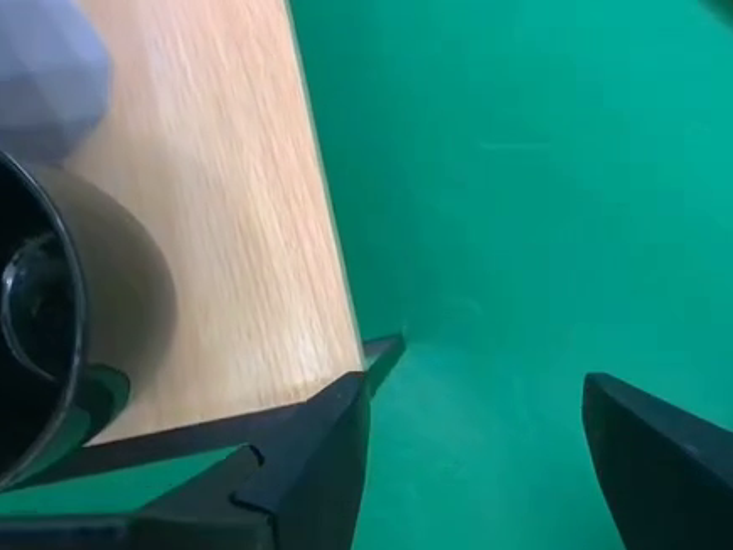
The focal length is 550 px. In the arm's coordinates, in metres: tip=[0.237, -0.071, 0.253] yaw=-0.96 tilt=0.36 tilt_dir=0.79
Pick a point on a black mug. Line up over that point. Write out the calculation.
Black mug: pixel (39, 279)
Going straight down, the gripper lands at: (482, 330)
Gap right in the picture ~ -0.183 m
Gap up in the picture ~ 0.028 m
Picture right, in the arm's axes = (cos(yaw), sin(yaw)) = (cos(-0.96), sin(-0.96)) = (0.574, -0.819)
Picture up, in the arm's axes = (-sin(yaw), cos(yaw)) = (0.819, 0.574)
Move = gap right * picture right + gap up * picture up = -0.183 * (0.574, -0.819) + 0.028 * (0.819, 0.574) = (-0.082, 0.166) m
Goal = tip + move = (0.237, -0.071) + (-0.082, 0.166) = (0.155, 0.095) m
Length of the move = sqrt((-0.082)**2 + 0.166**2) = 0.185 m
Lined up to begin with (within 0.02 m)? 0.185 >= 0.02, so no
